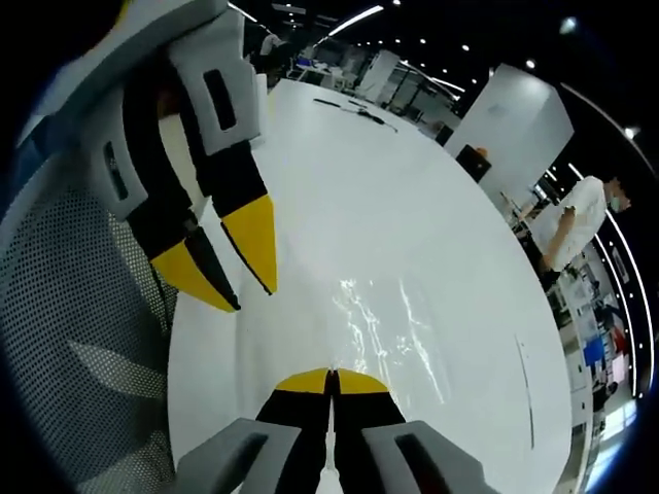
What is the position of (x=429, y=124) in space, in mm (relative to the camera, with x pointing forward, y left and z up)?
(3526, -2077, 2897)

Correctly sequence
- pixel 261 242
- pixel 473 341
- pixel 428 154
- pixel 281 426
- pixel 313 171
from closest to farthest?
pixel 281 426 < pixel 261 242 < pixel 473 341 < pixel 313 171 < pixel 428 154

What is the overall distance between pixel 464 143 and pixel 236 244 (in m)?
2.551

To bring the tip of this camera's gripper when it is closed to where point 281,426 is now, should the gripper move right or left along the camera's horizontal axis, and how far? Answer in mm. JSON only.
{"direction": "left", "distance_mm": 27}

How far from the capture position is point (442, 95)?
2.997 m

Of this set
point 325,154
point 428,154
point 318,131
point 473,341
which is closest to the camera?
point 473,341

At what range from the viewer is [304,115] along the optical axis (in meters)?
0.572

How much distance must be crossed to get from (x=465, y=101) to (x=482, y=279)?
261.0 centimetres

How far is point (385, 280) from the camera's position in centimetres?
28.0

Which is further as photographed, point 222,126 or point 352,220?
point 352,220

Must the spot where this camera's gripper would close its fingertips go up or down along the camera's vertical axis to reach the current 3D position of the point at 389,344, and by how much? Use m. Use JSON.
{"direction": "down", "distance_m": 0.036}

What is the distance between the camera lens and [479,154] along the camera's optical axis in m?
1.612

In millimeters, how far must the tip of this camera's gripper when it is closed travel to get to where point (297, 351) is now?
76

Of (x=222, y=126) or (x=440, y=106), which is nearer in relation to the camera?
(x=222, y=126)

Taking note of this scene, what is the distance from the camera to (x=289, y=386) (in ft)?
0.268

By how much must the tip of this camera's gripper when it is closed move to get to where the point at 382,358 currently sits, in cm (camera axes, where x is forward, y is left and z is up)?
(8.4, -4.4, -4.7)

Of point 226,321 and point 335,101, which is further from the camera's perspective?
point 335,101

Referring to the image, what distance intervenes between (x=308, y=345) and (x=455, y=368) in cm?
20.8

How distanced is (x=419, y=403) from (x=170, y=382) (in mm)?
249

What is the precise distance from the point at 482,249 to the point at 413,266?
0.347 m

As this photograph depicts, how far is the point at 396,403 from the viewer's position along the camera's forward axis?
185 millimetres

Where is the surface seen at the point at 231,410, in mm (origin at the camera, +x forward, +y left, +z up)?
(132, 80, -119)

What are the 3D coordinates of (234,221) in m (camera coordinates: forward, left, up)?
(0.083, 0.040, 0.017)

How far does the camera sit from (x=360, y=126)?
723 mm

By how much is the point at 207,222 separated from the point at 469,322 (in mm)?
411

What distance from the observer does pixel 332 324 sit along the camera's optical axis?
214mm

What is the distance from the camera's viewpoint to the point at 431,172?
2.337 ft
